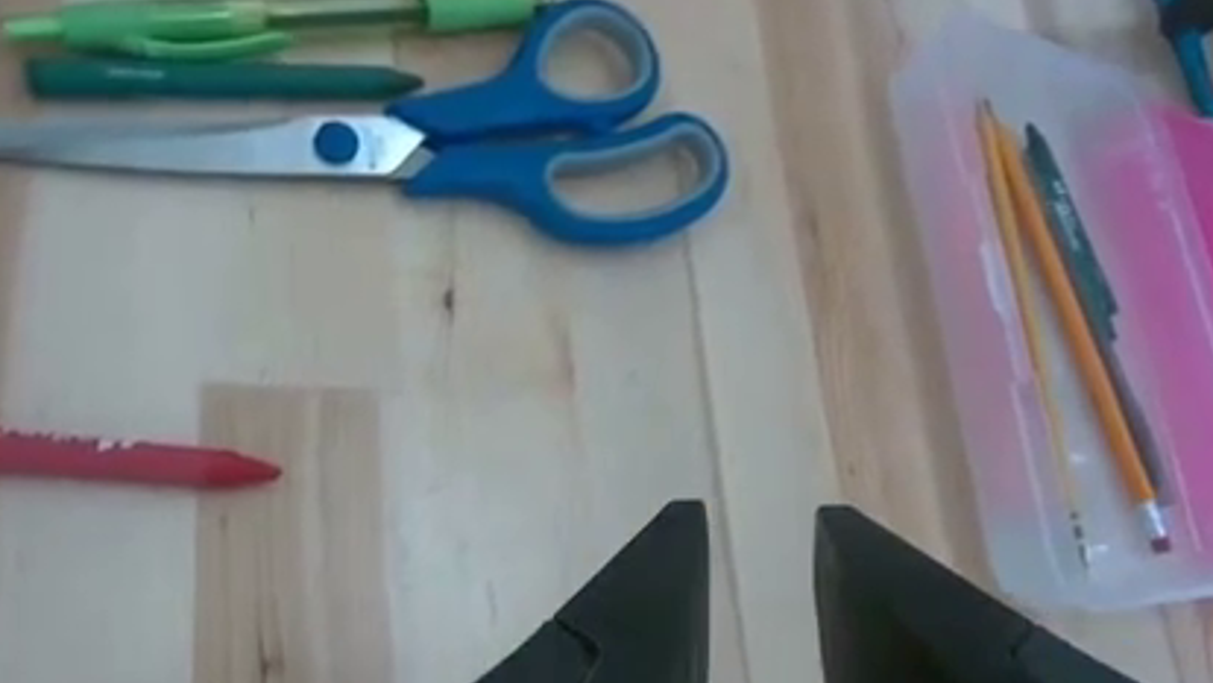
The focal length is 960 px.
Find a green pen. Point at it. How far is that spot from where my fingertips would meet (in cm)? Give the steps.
Where the fingertips would meet: at (765, 535), depth ≈ 10.9 cm
Green pen: at (212, 27), depth ≈ 21.8 cm
Ahead = object depth − fingertip depth = 21.8 − 10.9 = 10.9 cm
Right of the fingertips ≈ -11.7 cm
Down from the fingertips ≈ -9.8 cm
Distance = √(ahead² + right² + down²) = √(10.9² + (-11.7)² + (-9.8)²) = 18.8 cm
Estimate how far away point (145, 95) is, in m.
0.210
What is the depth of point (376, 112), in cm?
24.3
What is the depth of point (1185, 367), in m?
0.377
